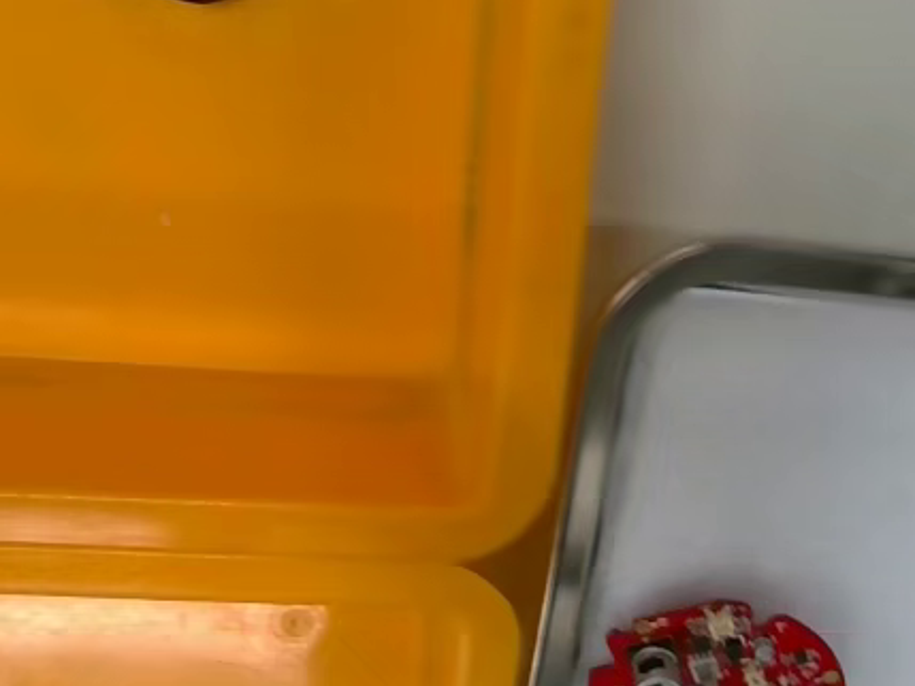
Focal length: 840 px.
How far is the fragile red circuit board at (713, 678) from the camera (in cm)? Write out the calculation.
True span ≈ 9.0 cm
Opposite edges: (589, 674), (843, 683)
Span in the image = sqrt((843 - 589)^2 + (683 - 674)^2) = 254 px
Depth = focal length * true span / span in the image = 840 * 9.0 / 254 = 29.8 cm
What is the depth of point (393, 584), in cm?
21.1
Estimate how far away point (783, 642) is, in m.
0.288
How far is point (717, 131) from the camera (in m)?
0.240
